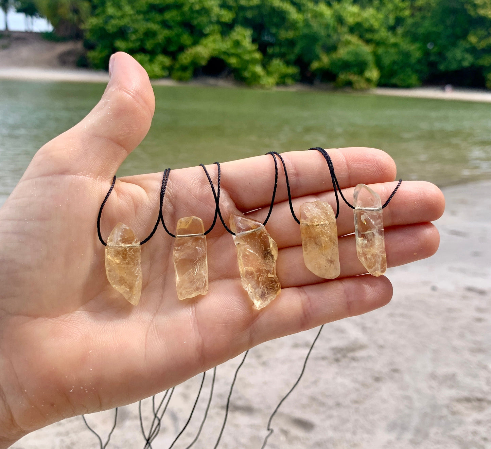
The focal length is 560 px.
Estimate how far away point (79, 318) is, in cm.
18.4
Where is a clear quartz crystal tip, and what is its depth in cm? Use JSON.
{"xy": [369, 230], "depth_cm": 19.5}
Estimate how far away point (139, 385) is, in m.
0.180
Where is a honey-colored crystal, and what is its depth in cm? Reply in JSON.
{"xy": [256, 260], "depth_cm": 19.7}
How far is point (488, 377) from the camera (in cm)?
22.4
